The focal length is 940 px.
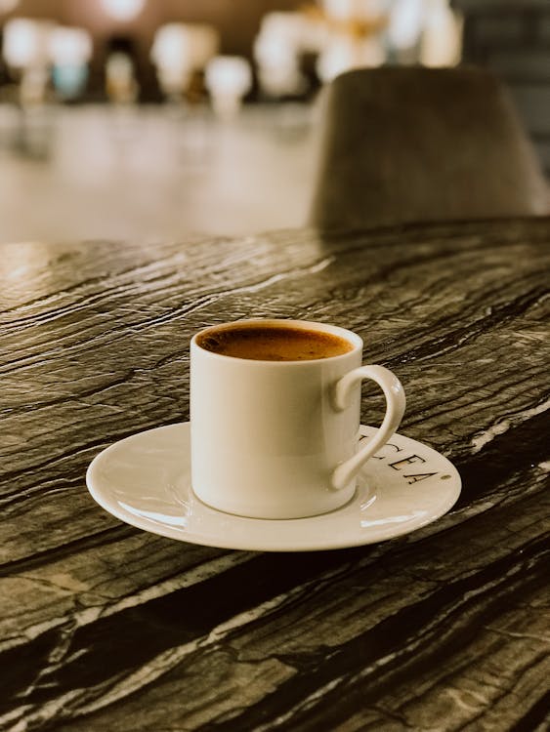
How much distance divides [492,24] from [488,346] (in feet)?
11.5

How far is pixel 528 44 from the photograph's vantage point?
3863 millimetres

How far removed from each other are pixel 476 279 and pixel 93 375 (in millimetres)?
458

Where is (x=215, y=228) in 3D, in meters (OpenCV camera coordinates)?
(-0.32, -0.73, 5.02)

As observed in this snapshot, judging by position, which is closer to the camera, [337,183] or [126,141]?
[337,183]

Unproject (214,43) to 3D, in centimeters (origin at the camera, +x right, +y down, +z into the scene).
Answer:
(-37, -196, 570)

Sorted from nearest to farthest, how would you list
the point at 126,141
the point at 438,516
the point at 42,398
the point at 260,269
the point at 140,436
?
the point at 438,516 → the point at 140,436 → the point at 42,398 → the point at 260,269 → the point at 126,141

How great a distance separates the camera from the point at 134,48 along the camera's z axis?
5.71 metres

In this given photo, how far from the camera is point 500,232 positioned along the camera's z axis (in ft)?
3.82

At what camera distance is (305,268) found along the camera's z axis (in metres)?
0.95

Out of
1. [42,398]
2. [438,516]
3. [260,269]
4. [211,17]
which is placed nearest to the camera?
[438,516]

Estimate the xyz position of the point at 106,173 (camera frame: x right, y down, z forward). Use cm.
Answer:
(-88, -101, 491)

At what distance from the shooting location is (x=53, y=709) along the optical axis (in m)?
0.29

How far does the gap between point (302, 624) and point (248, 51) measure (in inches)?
234

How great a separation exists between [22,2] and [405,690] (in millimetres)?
5722

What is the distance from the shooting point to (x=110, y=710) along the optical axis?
0.29 meters

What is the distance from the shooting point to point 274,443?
1.36ft

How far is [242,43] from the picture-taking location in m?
5.91

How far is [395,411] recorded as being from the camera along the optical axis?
0.42 m

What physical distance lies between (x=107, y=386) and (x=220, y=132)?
462cm

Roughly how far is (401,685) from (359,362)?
0.56 feet

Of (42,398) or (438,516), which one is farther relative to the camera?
(42,398)
